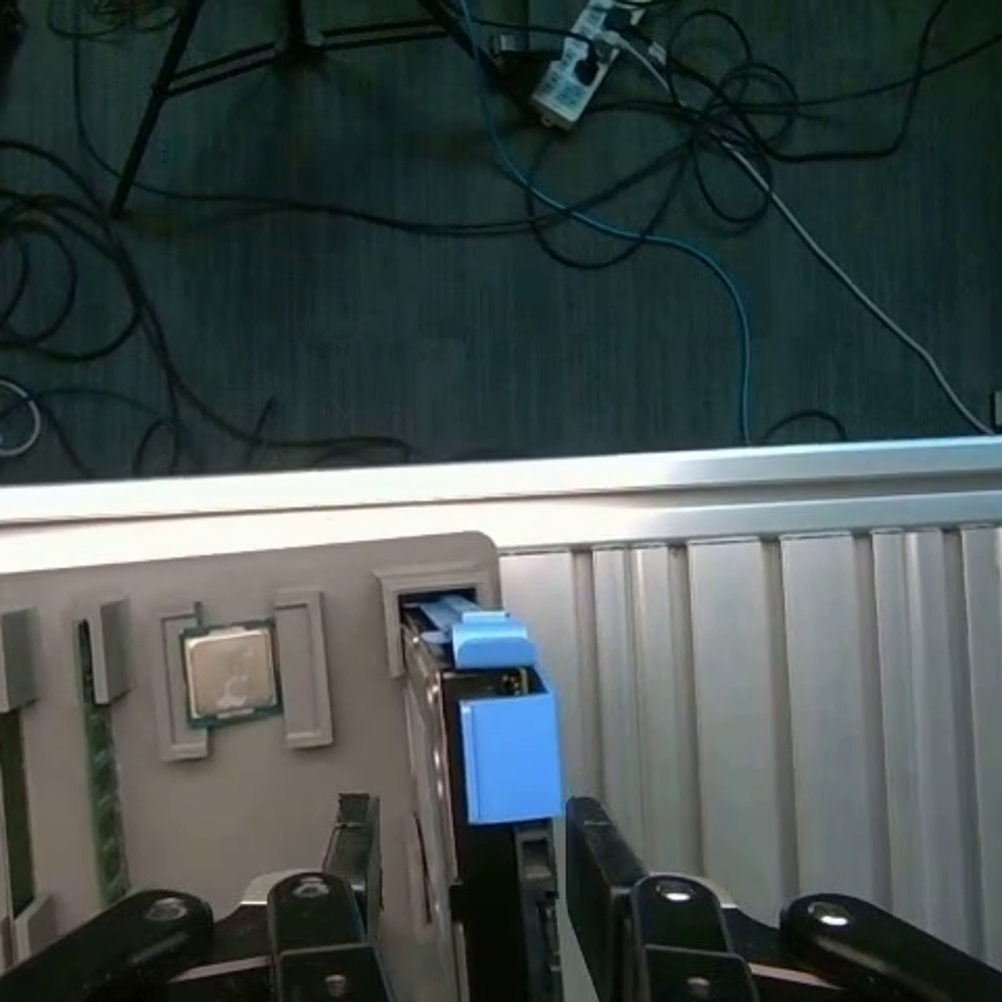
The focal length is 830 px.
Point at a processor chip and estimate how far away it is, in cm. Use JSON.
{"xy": [230, 658], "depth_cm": 31.1}
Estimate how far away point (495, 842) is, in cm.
17.6
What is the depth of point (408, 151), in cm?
117.3
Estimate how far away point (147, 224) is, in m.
1.153
